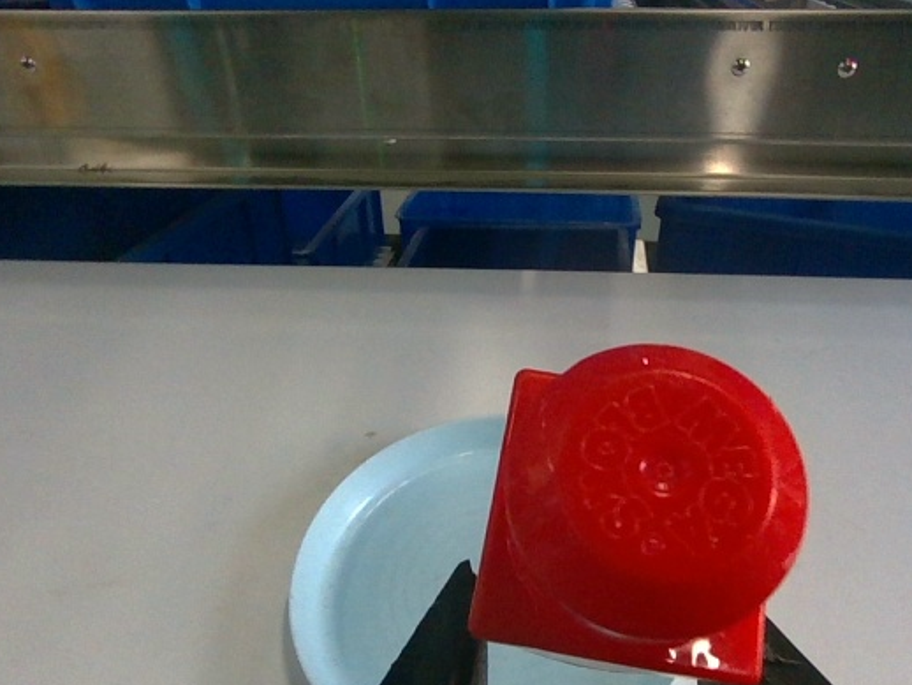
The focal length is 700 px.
Give me the range from the camera to the small glossy red block.
[A] 3.2 centimeters [B] 6.2 centimeters
B
To grasp the small glossy red block, what opening width is needed?
[A] 3.3 centimeters [B] 7.2 centimeters [C] 1.5 centimeters
A
How far from the small glossy red block located at x=645, y=529 is the blue plate located at x=402, y=520?
[A] 13.4 centimeters [B] 29.8 centimeters [C] 20.0 centimeters
B
